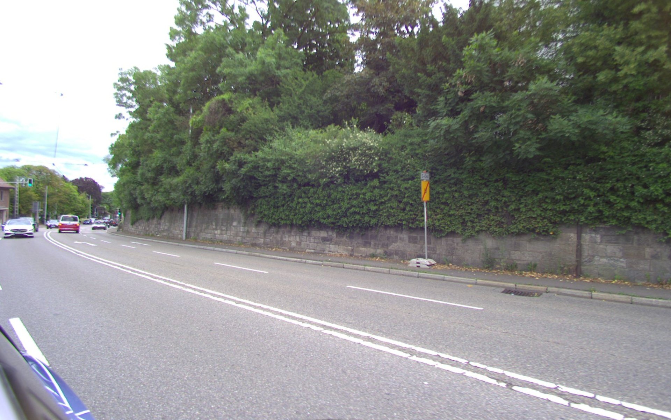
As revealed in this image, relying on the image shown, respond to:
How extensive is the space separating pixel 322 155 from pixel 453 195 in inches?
214

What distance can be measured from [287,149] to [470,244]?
893cm

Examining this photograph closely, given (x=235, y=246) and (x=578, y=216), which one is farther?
(x=235, y=246)

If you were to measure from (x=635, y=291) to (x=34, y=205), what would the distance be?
286ft

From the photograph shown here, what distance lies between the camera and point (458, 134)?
9.90 m

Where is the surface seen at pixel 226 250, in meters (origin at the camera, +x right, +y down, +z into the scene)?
(-5.32, 2.09, 17.98)

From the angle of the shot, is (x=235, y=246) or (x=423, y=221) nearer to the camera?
(x=423, y=221)

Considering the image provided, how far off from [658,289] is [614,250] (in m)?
1.18

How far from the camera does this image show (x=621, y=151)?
8051 mm

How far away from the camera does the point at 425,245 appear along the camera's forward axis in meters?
11.7

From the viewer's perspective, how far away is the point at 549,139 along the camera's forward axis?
30.0 feet

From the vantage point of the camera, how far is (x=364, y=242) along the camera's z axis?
13500 mm

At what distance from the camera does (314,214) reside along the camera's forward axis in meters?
14.9

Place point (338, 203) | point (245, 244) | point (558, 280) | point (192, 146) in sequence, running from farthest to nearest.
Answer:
point (192, 146), point (245, 244), point (338, 203), point (558, 280)

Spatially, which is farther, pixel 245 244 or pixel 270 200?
pixel 245 244

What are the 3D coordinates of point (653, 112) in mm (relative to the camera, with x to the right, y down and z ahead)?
(7142, -2058, 7702)

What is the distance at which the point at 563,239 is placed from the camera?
9.18 metres

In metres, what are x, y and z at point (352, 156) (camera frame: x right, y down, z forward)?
(0.85, -1.98, 13.56)

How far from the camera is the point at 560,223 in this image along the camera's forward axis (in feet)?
30.4

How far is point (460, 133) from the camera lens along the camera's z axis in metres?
9.88

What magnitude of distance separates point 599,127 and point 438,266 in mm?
5534

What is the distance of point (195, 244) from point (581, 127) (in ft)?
68.2

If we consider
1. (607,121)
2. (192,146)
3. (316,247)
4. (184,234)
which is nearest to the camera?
(607,121)
